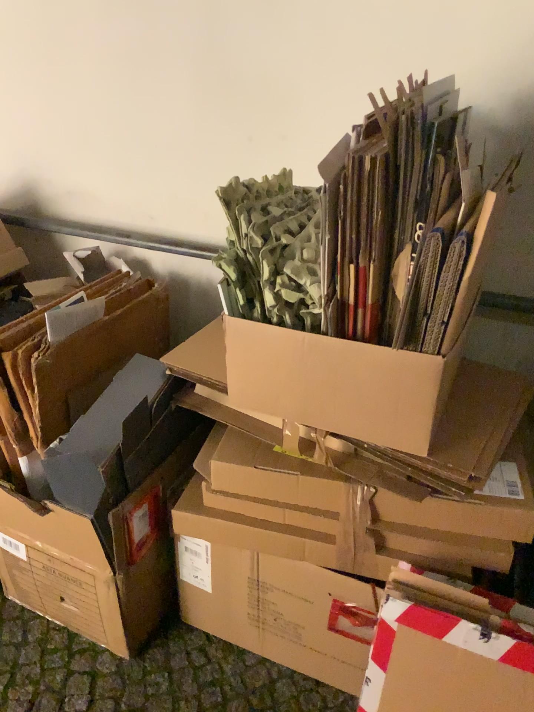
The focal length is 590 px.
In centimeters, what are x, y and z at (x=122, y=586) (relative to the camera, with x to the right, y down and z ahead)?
(-34, 56, 138)

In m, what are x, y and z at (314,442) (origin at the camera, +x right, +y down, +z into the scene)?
(0.09, 0.18, 1.13)

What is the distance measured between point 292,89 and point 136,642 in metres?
1.38

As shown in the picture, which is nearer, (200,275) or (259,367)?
(259,367)

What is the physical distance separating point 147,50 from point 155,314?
0.64 metres

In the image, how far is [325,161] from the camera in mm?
945

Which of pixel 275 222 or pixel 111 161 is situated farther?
pixel 111 161

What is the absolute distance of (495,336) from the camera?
4.52 feet

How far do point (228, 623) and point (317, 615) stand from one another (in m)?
0.29

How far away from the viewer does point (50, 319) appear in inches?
48.4

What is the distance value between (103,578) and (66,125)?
3.83ft

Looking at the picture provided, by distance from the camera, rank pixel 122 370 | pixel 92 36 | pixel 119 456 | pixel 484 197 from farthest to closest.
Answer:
pixel 92 36, pixel 122 370, pixel 119 456, pixel 484 197

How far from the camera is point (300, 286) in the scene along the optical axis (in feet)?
3.35

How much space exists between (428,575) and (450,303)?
501mm

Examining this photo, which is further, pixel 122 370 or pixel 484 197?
pixel 122 370

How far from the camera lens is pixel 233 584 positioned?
1373 millimetres

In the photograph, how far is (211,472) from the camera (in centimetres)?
116

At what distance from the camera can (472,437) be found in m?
1.06

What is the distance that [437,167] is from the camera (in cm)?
89

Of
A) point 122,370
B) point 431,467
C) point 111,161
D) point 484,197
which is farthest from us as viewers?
point 111,161

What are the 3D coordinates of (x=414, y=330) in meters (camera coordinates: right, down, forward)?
(0.23, -0.03, 0.92)

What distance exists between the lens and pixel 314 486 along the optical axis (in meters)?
1.09

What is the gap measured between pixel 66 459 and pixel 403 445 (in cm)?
63
